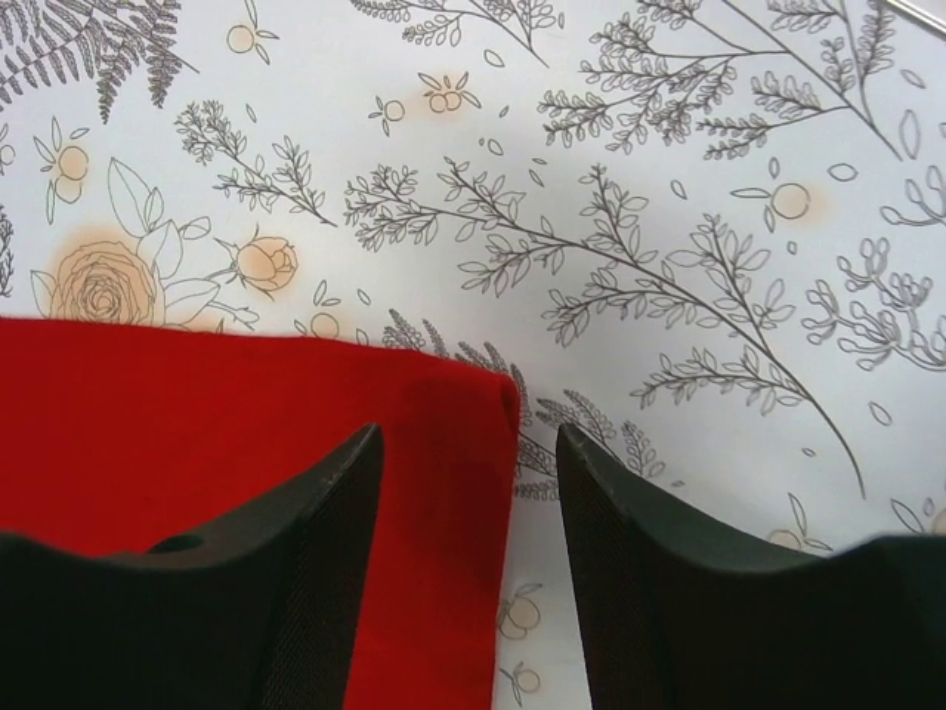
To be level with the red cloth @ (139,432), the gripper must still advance 1.8 cm.
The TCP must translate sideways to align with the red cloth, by 10.4 cm to the left.
